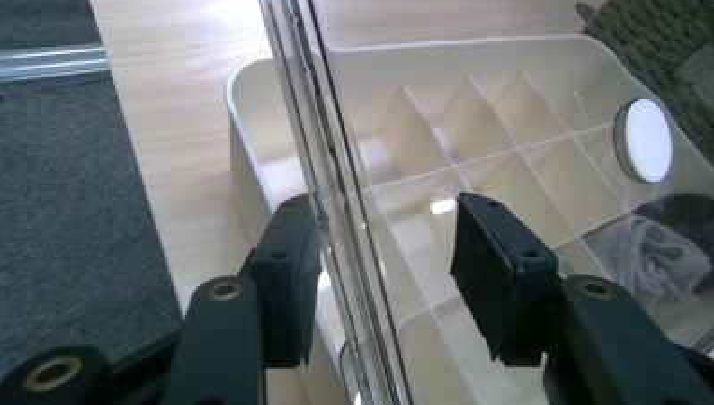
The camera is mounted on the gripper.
The camera depth at point (x=446, y=44) is 9.1 inches.
The box at (x=671, y=234) and point (x=538, y=233) are 2.7 inches apart.
Point (x=173, y=249) appears at a camera distance of 7.9 inches.
The 3D distance between point (x=477, y=13) and point (x=173, y=249) comes to 15.2 inches.
Of the box at (x=671, y=234) and point (x=576, y=65), the more remote from the camera is point (x=576, y=65).
